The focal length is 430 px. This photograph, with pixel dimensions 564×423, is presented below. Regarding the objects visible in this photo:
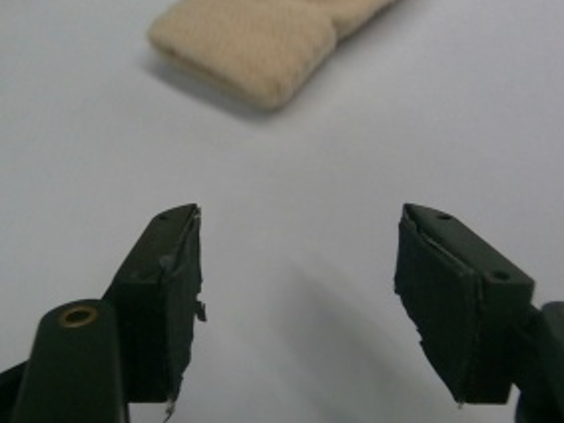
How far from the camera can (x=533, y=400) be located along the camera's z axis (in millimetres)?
69

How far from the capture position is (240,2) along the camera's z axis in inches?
7.40

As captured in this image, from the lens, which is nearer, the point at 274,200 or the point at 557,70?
the point at 274,200

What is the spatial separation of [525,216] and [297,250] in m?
0.081

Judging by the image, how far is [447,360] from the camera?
0.081 meters

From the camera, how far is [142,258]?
3.02 inches

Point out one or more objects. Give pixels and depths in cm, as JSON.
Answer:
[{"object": "cream glove", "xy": [280, 24], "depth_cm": 18.3}]

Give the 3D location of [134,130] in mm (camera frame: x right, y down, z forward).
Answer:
(-63, -34, 181)

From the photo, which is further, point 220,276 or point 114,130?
point 114,130

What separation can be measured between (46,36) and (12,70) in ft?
0.088

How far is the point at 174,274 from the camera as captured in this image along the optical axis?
0.075 meters

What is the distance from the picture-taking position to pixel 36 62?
0.675 ft

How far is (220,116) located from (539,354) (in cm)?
14.7

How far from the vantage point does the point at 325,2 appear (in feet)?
0.626

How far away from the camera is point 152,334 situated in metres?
0.071

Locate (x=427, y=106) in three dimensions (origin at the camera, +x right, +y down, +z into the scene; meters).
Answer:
(0.061, -0.044, 0.186)

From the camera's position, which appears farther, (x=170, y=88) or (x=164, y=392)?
(x=170, y=88)

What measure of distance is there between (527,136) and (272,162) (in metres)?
0.102
